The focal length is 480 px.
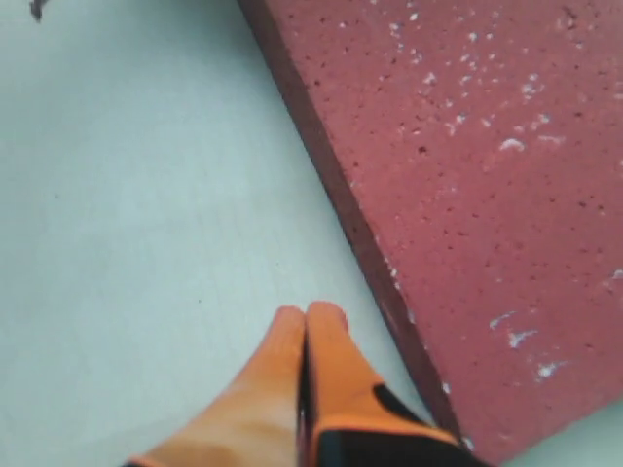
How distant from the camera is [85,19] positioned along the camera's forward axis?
193 millimetres

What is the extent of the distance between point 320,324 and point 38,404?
0.133 m

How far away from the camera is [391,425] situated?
6.8 centimetres

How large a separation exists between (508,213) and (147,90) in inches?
5.52

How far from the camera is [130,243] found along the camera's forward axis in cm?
18.4

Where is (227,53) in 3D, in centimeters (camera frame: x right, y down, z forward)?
(-3.3, -6.5, 19.4)

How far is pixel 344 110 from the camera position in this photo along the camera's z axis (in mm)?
146

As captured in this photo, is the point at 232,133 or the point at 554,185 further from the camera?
the point at 232,133

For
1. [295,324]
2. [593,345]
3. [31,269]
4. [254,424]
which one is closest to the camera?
[254,424]

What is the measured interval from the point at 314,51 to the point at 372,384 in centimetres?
10.4

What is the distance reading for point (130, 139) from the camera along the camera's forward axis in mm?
188

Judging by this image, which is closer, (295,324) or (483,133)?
(295,324)

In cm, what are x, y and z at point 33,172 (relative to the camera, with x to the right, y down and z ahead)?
(-10.6, -1.6, 18.6)

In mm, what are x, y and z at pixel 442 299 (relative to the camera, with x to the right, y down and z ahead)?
(39, 25, 140)

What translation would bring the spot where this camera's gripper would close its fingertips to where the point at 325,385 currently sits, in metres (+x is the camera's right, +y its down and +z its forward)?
(0.003, -0.003, -0.040)

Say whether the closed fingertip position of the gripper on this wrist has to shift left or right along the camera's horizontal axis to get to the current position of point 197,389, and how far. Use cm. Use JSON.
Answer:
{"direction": "left", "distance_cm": 4.2}

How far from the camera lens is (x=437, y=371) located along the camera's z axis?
0.455 ft

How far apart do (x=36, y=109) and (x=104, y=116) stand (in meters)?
0.026

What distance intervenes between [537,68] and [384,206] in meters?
0.065

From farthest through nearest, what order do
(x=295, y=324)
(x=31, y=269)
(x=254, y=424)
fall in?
(x=31, y=269) > (x=295, y=324) > (x=254, y=424)

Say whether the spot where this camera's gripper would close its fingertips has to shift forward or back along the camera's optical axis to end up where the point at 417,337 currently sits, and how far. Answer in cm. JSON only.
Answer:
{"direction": "forward", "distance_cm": 2.2}

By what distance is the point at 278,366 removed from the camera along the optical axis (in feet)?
0.280

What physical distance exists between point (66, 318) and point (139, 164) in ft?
0.208

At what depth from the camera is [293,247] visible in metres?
0.188

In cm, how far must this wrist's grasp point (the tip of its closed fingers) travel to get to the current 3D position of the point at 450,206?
5.9

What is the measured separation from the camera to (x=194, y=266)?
185 mm

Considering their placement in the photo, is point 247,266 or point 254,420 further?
point 247,266
